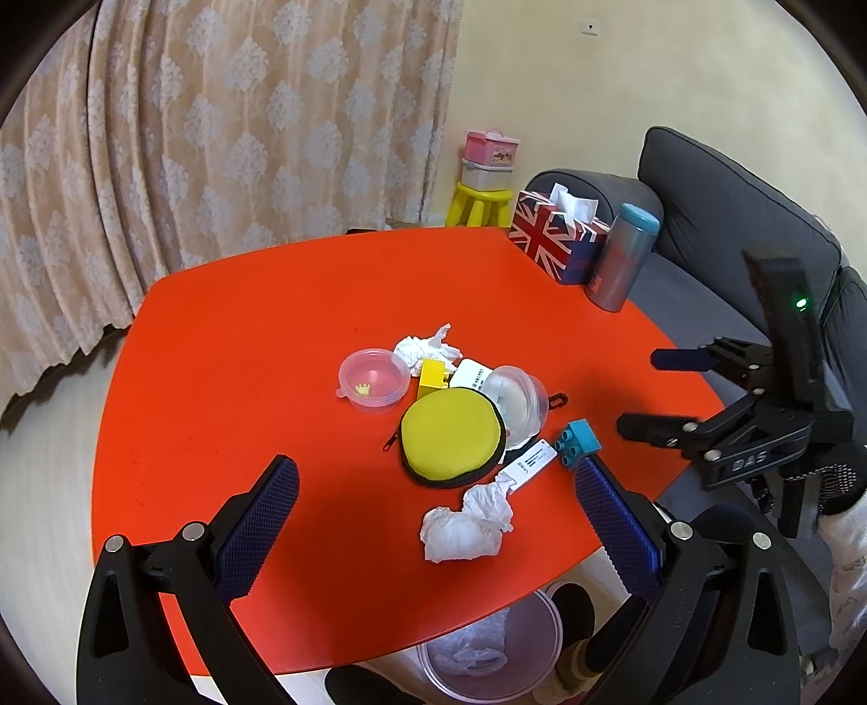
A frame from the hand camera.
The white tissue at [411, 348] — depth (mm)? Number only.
292
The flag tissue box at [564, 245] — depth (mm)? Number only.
445
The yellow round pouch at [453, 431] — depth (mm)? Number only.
229
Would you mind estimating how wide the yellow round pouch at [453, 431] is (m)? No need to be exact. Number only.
0.07
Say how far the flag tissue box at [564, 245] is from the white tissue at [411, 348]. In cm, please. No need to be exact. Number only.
31
